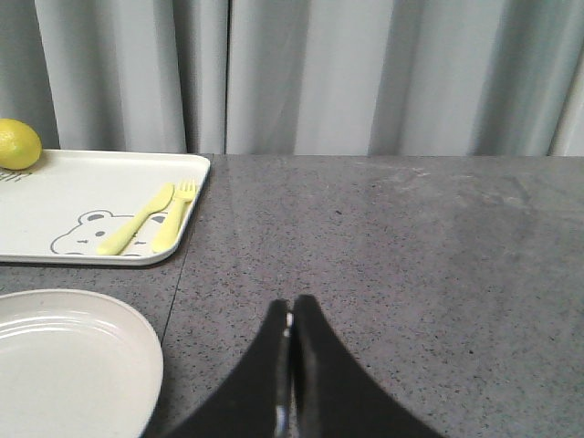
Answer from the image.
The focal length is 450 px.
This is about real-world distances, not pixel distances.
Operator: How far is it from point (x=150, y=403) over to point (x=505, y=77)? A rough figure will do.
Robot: 668 millimeters
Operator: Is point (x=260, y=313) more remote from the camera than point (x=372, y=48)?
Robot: no
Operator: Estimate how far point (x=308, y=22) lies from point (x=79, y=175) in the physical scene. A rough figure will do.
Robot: 377 millimeters
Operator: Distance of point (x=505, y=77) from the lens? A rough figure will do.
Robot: 690 millimeters
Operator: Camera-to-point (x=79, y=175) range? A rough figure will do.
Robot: 600 millimeters
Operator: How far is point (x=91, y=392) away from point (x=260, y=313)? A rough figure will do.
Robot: 136 millimeters
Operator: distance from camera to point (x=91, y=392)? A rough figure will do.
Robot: 305 millimeters
